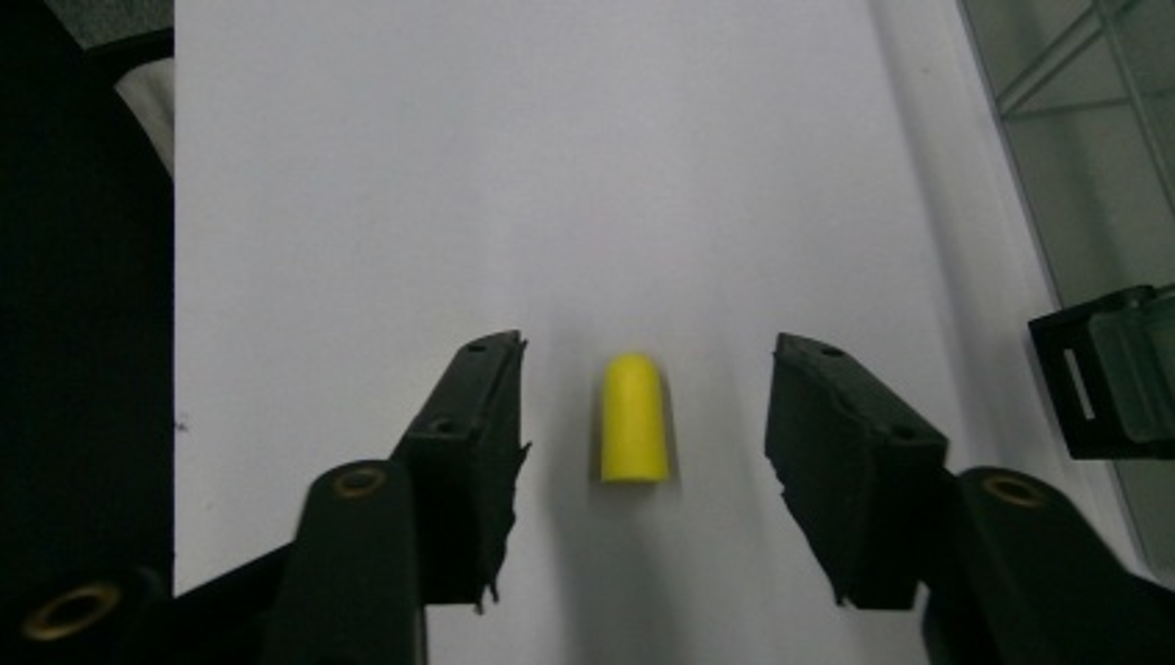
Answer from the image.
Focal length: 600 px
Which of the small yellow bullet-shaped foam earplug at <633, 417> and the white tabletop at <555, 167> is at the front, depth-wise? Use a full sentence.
Of the small yellow bullet-shaped foam earplug at <633, 417> and the white tabletop at <555, 167>, the one in front from the camera's view is the small yellow bullet-shaped foam earplug.
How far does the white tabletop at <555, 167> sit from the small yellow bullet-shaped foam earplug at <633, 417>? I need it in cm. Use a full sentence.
The real-world distance between the small yellow bullet-shaped foam earplug at <633, 417> and the white tabletop at <555, 167> is approximately 5.9cm.
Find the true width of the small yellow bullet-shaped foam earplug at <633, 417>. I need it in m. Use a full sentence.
A grasp on the small yellow bullet-shaped foam earplug at <633, 417> requires a jaw opening of about 0.011m.
